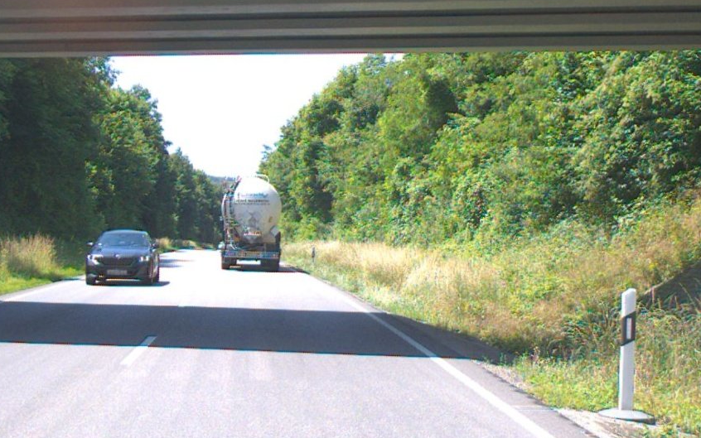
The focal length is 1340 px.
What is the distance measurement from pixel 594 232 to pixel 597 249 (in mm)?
5998

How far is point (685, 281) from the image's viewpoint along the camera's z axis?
24.9m

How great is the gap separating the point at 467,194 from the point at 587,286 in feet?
71.2

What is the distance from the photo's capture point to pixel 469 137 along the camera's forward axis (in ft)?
177

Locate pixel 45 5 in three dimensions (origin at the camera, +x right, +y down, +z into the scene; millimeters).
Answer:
(-4960, -3321, 21683)

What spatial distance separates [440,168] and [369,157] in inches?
690

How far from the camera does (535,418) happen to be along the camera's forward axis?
11319mm

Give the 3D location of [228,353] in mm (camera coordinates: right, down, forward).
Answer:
(-1550, 1623, 16914)

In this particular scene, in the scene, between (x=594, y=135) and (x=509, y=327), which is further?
(x=594, y=135)

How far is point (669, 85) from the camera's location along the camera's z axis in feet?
96.1

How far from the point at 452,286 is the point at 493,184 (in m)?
14.7

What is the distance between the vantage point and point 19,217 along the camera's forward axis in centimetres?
6680

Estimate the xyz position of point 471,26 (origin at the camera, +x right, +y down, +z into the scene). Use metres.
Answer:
(2.05, -3.11, 22.69)

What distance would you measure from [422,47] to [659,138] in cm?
802

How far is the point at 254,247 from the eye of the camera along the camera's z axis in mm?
54993

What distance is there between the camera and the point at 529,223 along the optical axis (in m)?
39.0

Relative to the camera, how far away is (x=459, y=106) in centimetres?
5721

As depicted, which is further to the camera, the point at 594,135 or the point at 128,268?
the point at 128,268

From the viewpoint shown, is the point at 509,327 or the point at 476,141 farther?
the point at 476,141

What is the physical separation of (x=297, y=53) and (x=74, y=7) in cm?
560

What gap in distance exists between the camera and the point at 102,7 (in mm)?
21507

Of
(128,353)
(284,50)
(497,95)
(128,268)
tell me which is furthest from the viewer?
(497,95)

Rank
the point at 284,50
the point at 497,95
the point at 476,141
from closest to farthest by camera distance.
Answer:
the point at 284,50, the point at 497,95, the point at 476,141
